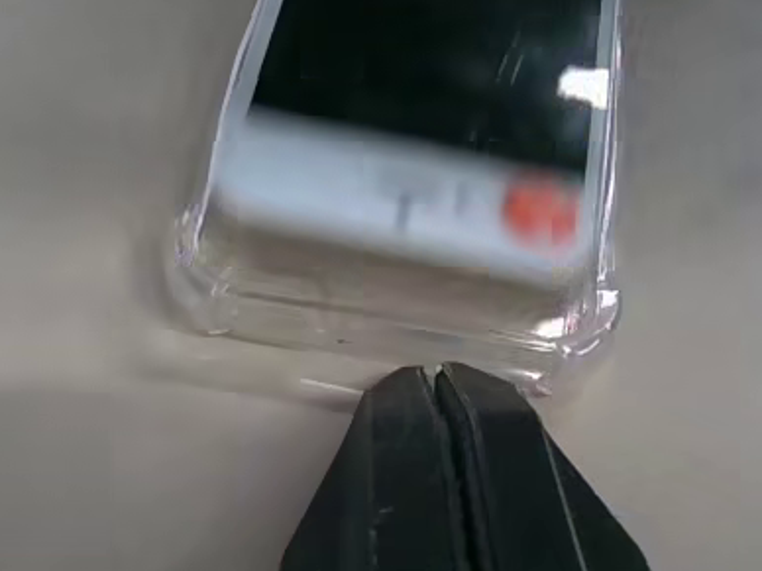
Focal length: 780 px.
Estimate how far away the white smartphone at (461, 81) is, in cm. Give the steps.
Real span ≈ 5.5 cm
Edges: (235, 71), (616, 88)
Span in pixels = √((616 − 235)² + (88 − 71)²) = 381 px
Depth = focal length × real span ÷ span in pixels = 780 × 5.5 ÷ 381 = 11.3 cm
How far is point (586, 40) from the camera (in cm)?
11.6
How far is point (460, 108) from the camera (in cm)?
10.6
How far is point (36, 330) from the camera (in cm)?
10.1
